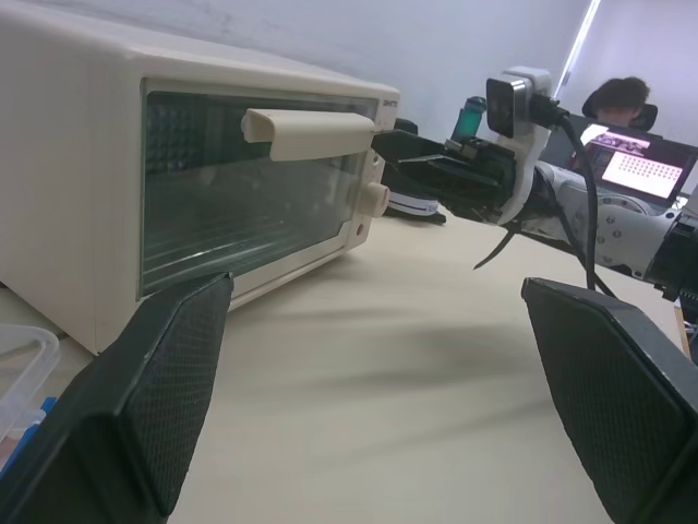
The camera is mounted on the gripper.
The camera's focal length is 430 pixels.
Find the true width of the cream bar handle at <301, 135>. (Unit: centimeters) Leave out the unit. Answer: 3
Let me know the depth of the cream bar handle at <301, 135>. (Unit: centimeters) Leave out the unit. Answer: 27
